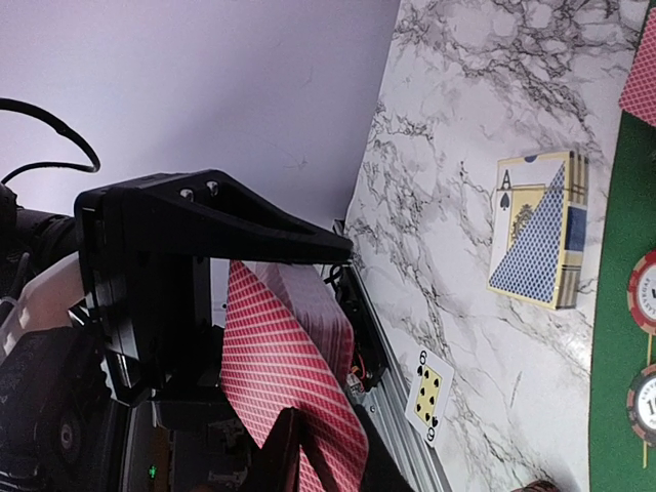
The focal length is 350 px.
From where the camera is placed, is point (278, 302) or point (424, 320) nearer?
point (278, 302)

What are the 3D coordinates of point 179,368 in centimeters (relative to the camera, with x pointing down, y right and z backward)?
(6.0, -6.7, -15.4)

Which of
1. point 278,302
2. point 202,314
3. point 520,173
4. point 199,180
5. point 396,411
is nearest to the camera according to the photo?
point 278,302

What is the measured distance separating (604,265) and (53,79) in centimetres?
67.9

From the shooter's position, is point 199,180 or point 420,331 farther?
point 420,331

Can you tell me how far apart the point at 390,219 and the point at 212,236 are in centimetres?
34.4

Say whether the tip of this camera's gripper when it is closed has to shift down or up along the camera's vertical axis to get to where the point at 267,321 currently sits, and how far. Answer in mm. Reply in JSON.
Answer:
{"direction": "up", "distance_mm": 29}

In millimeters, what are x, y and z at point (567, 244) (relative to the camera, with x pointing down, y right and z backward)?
(1, 137, -163)

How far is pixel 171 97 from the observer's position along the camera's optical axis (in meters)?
0.473

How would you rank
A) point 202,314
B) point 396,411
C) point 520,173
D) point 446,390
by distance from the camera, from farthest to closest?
point 396,411 > point 446,390 > point 520,173 > point 202,314

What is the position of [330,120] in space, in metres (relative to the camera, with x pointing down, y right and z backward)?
(-0.198, 0.018, -0.548)

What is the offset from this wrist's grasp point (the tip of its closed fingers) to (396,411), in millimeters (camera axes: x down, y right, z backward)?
(141, 87, -275)

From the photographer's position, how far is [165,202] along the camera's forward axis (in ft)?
0.349

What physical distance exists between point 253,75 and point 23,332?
19.19 inches

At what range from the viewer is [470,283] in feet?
0.892

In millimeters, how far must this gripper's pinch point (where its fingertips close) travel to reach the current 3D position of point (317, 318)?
32

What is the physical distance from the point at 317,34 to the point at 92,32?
34.0 cm

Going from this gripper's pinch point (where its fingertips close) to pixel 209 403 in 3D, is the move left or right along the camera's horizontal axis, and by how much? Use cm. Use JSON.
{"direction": "left", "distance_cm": 4.7}

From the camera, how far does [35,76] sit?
388mm

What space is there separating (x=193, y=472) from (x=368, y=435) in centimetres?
350.5

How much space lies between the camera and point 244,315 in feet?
0.368

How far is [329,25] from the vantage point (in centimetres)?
45.5

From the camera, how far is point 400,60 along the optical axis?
0.419 m

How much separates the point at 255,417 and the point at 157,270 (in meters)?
0.069

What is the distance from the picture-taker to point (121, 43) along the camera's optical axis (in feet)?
1.330

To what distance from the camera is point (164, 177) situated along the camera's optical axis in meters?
0.144

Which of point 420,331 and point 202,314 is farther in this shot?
point 420,331
